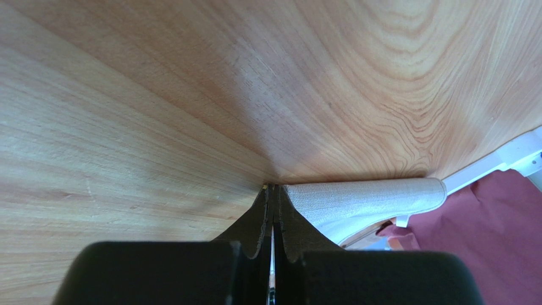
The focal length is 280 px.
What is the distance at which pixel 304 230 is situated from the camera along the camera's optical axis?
0.277 ft

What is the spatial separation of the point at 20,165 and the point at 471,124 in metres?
0.268

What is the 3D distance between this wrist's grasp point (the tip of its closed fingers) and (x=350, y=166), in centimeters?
6.0

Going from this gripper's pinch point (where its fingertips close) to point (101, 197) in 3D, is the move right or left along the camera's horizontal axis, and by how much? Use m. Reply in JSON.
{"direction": "left", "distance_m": 0.061}

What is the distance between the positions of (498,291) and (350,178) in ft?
1.661

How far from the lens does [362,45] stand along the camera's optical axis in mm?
88

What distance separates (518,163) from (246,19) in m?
0.438

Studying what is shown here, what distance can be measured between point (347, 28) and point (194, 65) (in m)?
0.044

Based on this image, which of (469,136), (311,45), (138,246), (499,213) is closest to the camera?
(138,246)

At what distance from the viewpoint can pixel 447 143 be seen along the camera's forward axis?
23.3 centimetres

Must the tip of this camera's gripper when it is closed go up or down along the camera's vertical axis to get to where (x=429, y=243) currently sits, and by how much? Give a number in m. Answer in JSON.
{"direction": "down", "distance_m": 0.163}

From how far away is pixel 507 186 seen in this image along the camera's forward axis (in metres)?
0.527

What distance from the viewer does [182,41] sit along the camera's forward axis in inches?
2.42

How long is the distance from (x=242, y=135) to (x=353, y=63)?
1.82 inches

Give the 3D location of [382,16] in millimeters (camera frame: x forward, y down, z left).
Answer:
(81, -41, -32)

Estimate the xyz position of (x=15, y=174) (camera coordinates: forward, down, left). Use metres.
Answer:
(0.073, 0.005, 0.069)

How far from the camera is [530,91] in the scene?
21.1 cm

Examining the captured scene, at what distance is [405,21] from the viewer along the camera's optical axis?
8.7 centimetres

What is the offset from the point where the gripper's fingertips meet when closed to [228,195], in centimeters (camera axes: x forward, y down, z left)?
(-1.1, 0.1, 2.2)

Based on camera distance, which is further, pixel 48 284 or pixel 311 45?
pixel 48 284

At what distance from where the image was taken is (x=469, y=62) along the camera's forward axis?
128 mm

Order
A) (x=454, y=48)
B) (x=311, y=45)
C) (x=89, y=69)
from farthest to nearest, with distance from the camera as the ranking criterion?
(x=454, y=48)
(x=311, y=45)
(x=89, y=69)

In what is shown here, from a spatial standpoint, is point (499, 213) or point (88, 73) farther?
point (499, 213)

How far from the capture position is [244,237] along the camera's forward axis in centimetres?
7.8

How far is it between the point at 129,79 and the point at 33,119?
0.076 ft

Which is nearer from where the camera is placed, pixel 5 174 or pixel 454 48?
pixel 5 174

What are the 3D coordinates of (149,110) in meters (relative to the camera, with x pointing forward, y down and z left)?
(0.074, -0.012, 0.034)
